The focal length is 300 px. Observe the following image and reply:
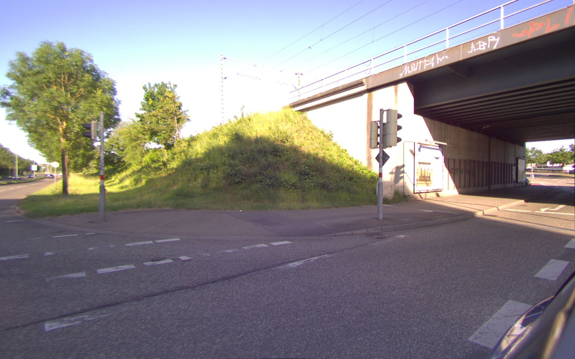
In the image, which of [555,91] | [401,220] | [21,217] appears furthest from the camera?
[555,91]

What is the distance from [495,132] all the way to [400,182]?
62.0 ft

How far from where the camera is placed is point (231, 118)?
2252 centimetres

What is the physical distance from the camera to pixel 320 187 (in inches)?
573

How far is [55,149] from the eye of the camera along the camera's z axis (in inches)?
1343

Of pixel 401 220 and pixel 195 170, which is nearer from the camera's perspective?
pixel 401 220

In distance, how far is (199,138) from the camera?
28702mm

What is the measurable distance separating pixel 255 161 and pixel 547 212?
13277mm

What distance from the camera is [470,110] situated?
1822 centimetres

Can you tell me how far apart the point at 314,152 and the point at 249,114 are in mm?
6939

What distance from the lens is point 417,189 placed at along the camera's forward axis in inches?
629

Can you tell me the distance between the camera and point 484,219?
10384 millimetres

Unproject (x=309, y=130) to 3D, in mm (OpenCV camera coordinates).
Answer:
(1786, -3023, 20637)

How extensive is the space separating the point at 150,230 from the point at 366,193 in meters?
9.74

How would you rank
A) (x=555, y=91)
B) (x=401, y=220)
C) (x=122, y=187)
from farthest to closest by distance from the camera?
(x=122, y=187) > (x=555, y=91) > (x=401, y=220)

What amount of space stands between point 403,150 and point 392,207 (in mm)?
4715

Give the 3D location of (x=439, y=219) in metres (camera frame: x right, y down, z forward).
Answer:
(5.11, 1.38, 9.74)

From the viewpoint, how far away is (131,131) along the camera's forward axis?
4701 cm

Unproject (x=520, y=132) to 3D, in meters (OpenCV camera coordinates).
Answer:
(22.21, -3.95, 27.93)

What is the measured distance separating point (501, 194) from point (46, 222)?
2468cm

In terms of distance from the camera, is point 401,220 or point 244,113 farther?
point 244,113

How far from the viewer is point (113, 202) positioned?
13.6m

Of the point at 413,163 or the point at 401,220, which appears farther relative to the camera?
the point at 413,163
